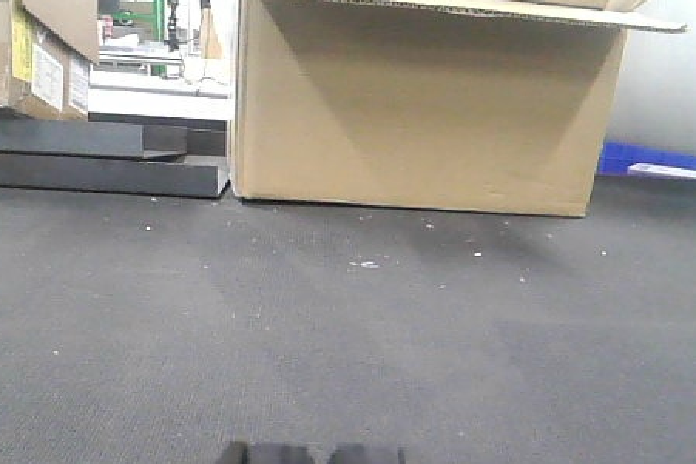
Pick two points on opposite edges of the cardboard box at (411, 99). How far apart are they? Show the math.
Physical size ≈ 44.9 cm
Endpoints: (236, 90), (609, 111)
Size in pixels = √((609 - 236)² + (111 - 90)²) = 374 px
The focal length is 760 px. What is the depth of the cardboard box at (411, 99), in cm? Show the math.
Depth = focal length × physical size / size in pixels = 760 × 44.9 / 374 = 91.2 cm
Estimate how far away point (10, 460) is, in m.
0.370
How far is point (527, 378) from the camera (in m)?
0.506
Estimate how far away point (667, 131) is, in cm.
113.5
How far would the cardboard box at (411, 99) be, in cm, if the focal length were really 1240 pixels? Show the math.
Depth = focal length × physical size / size in pixels = 1240 × 44.9 / 374 = 148.9 cm
